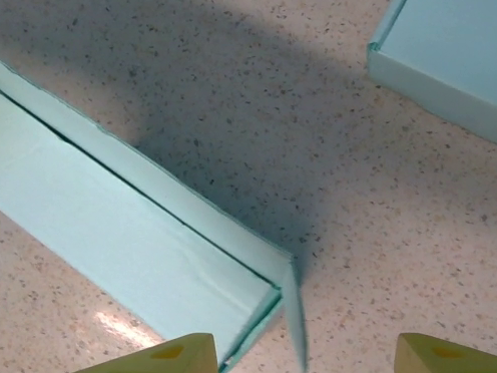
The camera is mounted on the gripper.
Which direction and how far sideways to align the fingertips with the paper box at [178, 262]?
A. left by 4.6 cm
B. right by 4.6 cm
A.
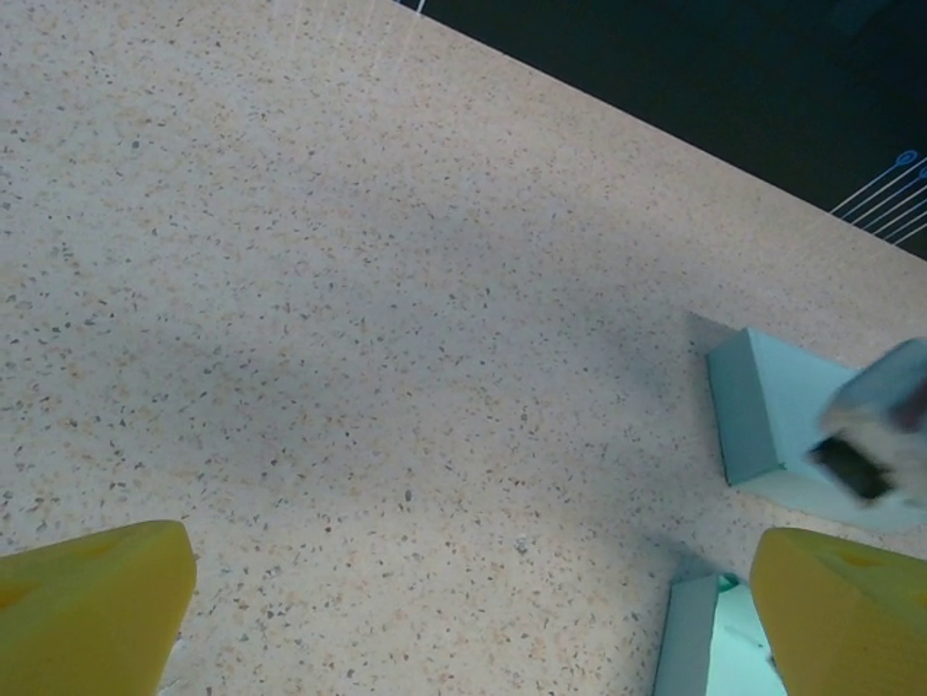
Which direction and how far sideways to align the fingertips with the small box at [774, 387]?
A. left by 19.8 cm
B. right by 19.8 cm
B.
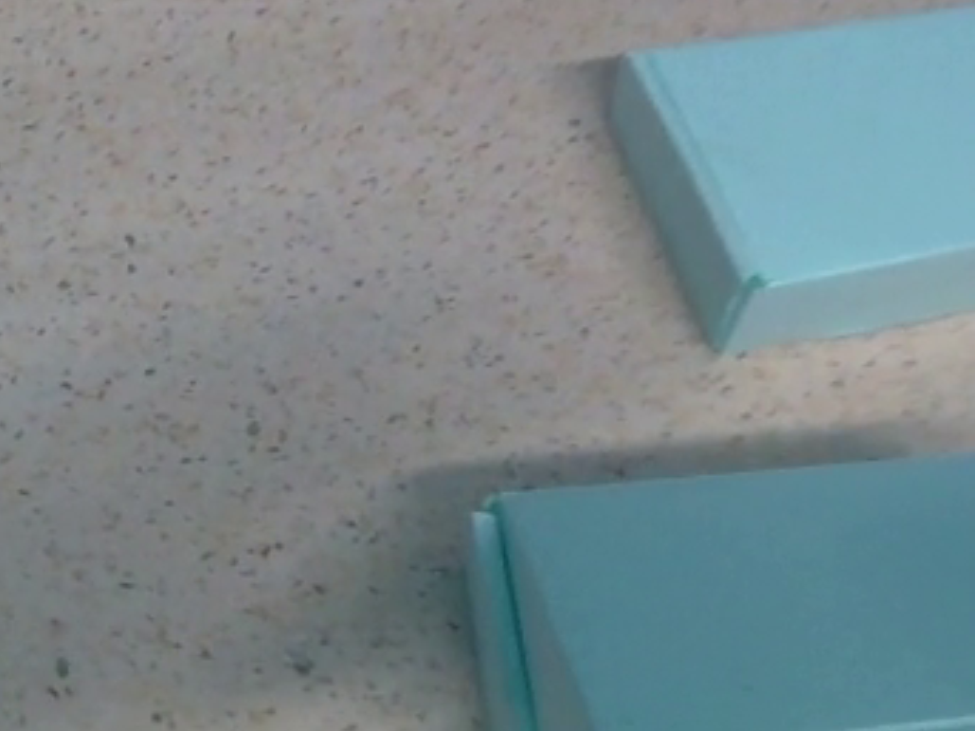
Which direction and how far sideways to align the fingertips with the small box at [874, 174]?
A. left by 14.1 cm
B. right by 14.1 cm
B.
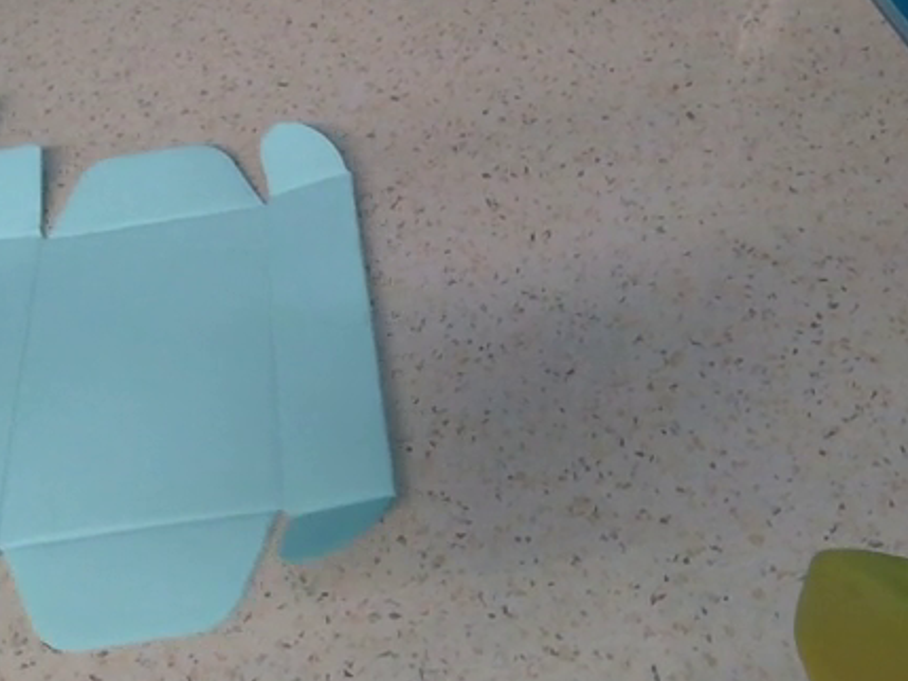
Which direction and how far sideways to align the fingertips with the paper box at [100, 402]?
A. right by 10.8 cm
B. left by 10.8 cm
B.
